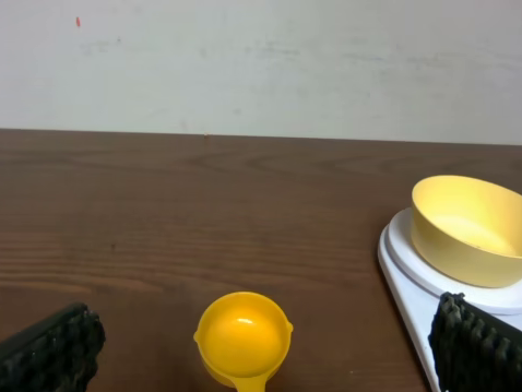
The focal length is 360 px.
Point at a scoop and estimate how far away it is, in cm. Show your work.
Location: (245, 327)
Edges: (201, 317), (282, 360)
Size in pixels = sqrt((282 - 201)^2 + (360 - 317)^2) = 92 px
Real size ≈ 6.4 cm
Distance = focal length * real size / size in pixels = 360 * 6.4 / 92 = 25.0 cm
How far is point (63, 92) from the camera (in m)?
0.553
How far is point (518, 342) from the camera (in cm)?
7.1
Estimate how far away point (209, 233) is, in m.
0.382
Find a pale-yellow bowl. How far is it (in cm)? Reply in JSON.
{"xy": [487, 235], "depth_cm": 34.0}
